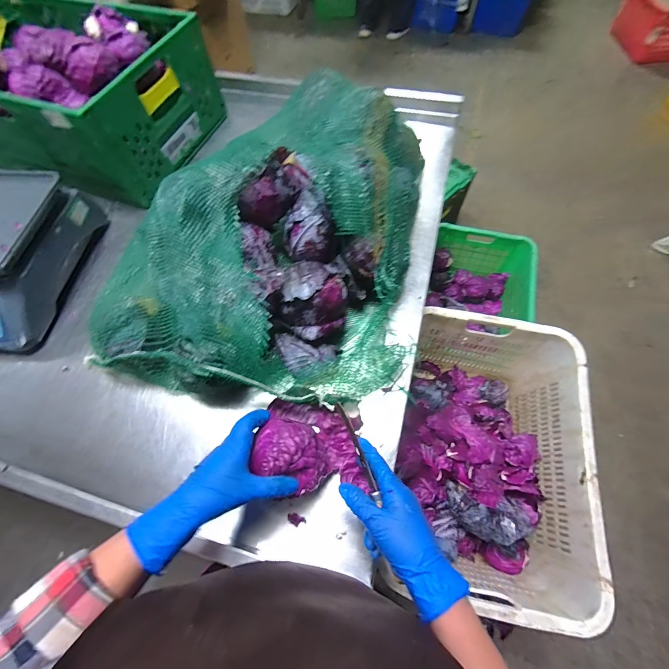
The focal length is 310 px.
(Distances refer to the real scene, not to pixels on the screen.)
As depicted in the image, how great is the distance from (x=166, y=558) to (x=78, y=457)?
326 millimetres

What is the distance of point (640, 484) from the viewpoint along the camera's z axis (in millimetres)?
1078

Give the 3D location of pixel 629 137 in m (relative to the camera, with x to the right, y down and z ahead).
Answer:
(1.615, -1.079, 1.709)

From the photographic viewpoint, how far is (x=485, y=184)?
1764 millimetres

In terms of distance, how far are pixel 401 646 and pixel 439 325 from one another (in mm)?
701

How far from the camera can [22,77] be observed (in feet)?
1.96

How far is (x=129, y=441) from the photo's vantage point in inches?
20.16

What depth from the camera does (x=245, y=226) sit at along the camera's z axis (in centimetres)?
53.9

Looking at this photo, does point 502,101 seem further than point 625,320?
Yes

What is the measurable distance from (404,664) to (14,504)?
1.62 m

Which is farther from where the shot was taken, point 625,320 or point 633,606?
point 625,320

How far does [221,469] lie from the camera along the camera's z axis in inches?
13.93

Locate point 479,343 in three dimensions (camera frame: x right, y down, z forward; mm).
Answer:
(408, 24, 877)

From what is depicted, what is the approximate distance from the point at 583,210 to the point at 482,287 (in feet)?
2.23

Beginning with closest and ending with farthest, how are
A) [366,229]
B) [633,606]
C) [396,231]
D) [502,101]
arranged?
[366,229], [396,231], [633,606], [502,101]

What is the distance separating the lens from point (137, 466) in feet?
1.62

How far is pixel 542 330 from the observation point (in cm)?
75.8

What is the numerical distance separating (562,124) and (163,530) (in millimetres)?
2657

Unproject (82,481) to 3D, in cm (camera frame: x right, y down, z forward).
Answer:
(-39.0, 22.7, 48.3)

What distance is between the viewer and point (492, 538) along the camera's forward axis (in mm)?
693

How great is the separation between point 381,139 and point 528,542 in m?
0.95

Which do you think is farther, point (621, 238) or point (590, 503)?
point (621, 238)

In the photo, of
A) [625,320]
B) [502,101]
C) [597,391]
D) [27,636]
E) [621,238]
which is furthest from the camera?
[502,101]
